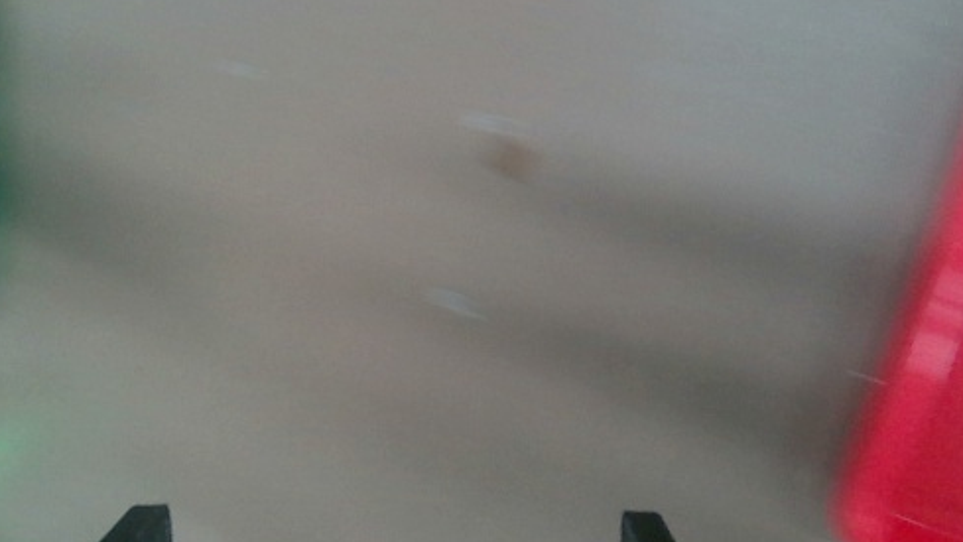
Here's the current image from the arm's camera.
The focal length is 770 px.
**From fingertips to the plain red tray at column 958, row 501, what's the distance? In cm, please. A rough figure will do. Tell me briefly.**
43 cm from the fingertips.

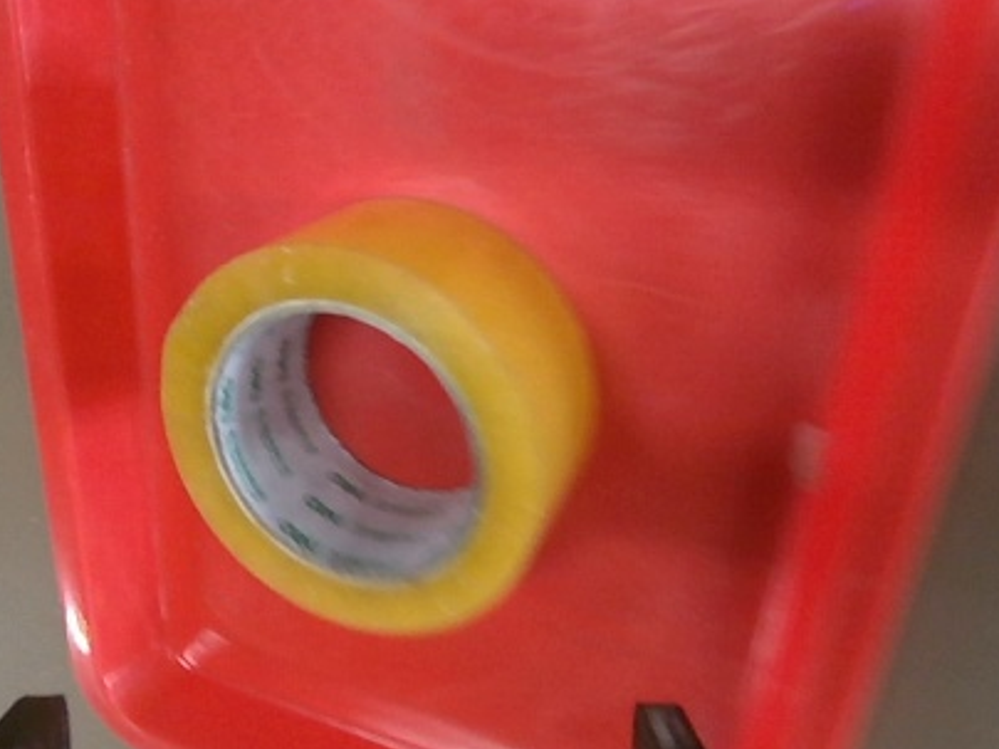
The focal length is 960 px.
**From fingertips to the tape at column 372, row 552, what's the distance? In cm, please. A rough figure will do. Tell me briefly.**
11 cm from the fingertips.

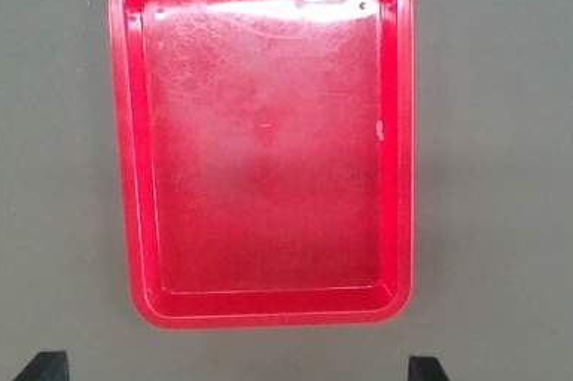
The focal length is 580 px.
**From fingertips to the plain red tray at column 264, row 75, what's the distance? In cm, please. A rough figure will do. Tell me briefly.**
40 cm from the fingertips.

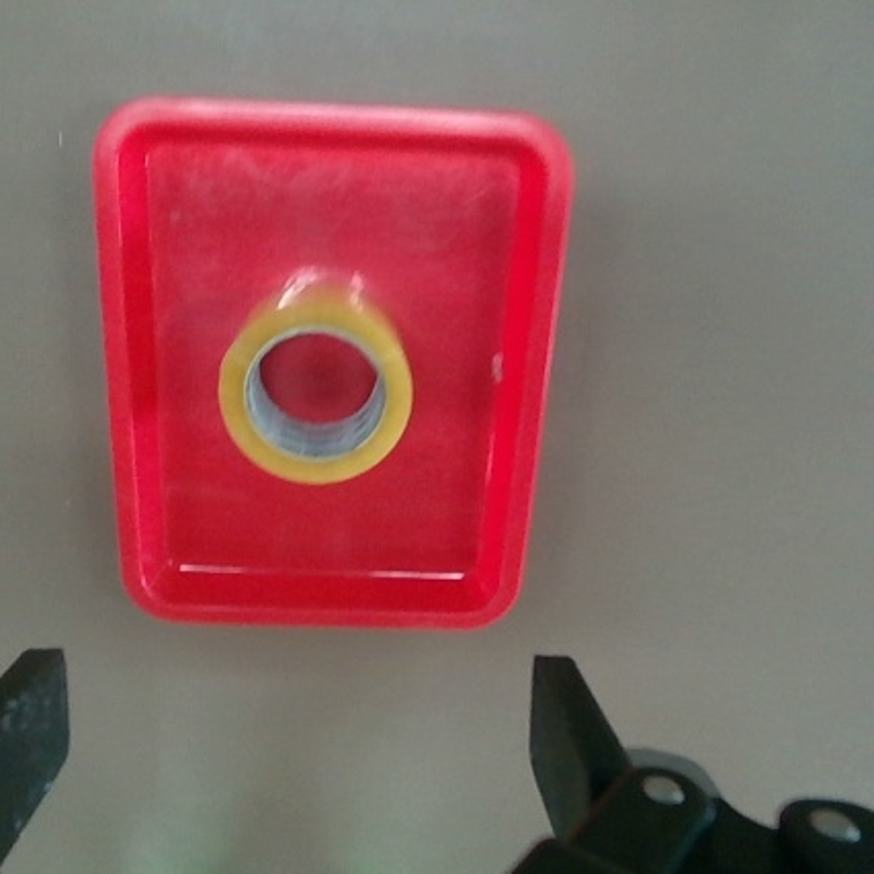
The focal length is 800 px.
**From fingertips to the plain red tray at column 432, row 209, what's the distance? In cm, please. A rough figure will do. Tell me briefly.**
35 cm from the fingertips.

